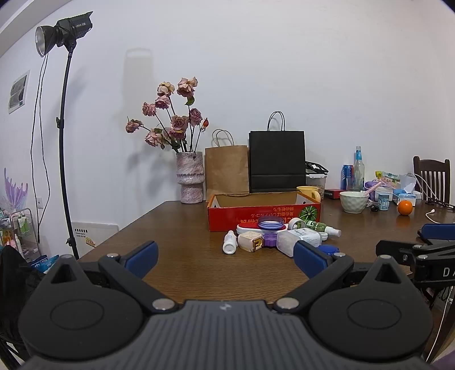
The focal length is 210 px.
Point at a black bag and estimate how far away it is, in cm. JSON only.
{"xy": [277, 153], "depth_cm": 93.5}
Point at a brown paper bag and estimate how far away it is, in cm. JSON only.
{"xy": [226, 163], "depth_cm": 100.5}
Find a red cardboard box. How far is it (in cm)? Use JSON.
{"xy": [226, 210], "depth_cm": 58.7}
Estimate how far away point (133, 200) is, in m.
1.132
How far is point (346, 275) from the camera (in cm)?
8.0
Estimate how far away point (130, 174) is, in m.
1.111
